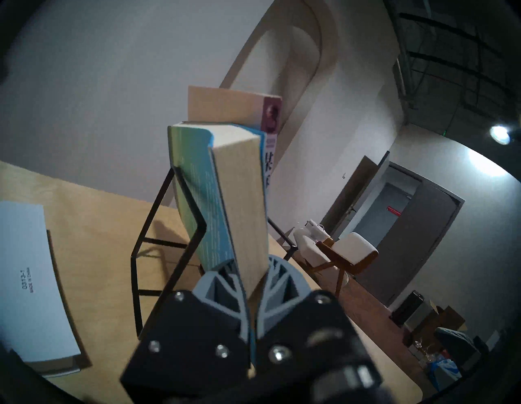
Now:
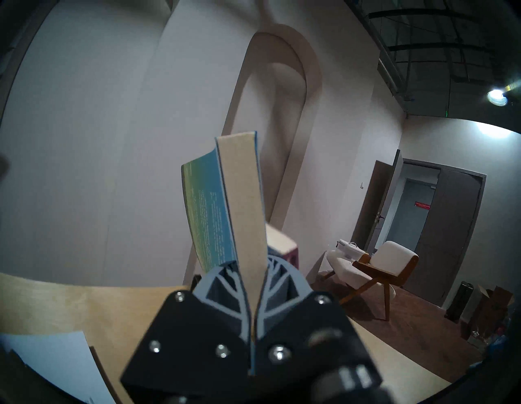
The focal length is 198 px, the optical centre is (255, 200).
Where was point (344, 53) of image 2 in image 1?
[365, 41]
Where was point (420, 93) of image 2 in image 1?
[425, 105]
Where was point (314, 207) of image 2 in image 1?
[295, 182]
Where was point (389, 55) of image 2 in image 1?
[407, 60]
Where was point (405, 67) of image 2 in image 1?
[419, 76]
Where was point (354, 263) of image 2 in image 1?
[317, 243]
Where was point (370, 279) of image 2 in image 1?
[329, 261]
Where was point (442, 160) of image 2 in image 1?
[426, 174]
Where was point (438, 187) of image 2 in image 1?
[413, 198]
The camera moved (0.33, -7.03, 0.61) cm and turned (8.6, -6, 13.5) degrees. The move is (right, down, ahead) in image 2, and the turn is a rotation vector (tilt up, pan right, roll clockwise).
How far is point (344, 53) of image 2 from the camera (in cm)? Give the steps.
Same point in image 1: (365, 41)
Lens distortion: too large to triangulate
Estimated depth ≈ 168.2 cm
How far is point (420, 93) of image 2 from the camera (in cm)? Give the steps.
Same point in image 1: (425, 105)
Lens distortion: too large to triangulate
Estimated depth ≈ 371.2 cm
